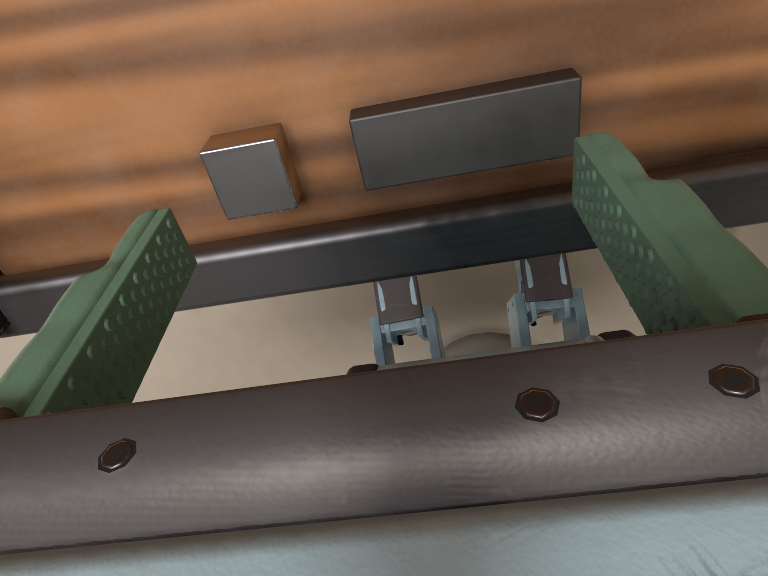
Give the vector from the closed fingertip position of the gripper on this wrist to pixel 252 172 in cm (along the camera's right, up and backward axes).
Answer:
(-8.0, 5.0, -18.8)

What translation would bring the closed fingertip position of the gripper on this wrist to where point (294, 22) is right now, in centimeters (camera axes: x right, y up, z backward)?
(-4.8, 13.1, -16.0)

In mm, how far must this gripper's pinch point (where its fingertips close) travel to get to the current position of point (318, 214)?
244

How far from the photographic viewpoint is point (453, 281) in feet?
5.120

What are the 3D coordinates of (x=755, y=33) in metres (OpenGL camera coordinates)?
(0.219, 0.150, -0.315)

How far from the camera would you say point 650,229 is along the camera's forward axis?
0.335 ft

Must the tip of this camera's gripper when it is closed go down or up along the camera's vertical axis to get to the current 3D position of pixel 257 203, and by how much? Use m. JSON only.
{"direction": "up", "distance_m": 0.032}

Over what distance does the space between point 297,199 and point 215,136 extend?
6.6 cm

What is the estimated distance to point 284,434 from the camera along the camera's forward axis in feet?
0.206

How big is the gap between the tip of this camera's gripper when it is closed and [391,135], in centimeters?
19.5

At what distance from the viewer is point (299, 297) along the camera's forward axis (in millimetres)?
1596

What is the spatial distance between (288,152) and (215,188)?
0.053m

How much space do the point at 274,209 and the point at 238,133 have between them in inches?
2.08

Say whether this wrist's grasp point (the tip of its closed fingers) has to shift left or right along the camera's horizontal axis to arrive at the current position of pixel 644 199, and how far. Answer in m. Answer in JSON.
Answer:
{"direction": "right", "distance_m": 0.057}

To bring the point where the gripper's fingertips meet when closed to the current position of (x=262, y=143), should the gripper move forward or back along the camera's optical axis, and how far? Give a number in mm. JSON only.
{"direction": "forward", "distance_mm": 176}

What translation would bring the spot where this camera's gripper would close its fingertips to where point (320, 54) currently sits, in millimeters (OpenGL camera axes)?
(-35, 117, -171)

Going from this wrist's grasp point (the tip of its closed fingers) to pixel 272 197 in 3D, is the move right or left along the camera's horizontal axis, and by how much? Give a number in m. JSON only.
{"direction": "left", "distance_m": 0.069}

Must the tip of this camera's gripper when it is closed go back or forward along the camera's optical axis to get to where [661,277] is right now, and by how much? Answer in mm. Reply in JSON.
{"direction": "back", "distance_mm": 55}

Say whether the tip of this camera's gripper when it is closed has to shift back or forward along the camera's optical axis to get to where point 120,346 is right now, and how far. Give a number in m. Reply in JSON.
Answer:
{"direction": "back", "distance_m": 0.032}

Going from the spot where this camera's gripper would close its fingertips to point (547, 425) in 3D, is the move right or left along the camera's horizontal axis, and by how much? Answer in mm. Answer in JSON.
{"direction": "right", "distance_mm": 21}
